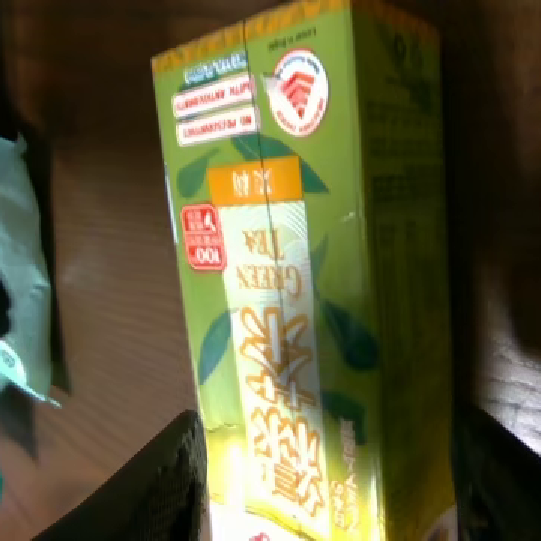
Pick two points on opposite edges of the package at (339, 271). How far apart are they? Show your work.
Actual size ~ 6.0 cm
Edge pixels: (181, 277), (445, 267)
Size in pixels = sqrt((445 - 181)**2 + (277 - 267)**2) = 264 px
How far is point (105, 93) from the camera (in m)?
0.185
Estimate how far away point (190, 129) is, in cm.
10.3
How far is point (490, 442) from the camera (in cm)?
7.6
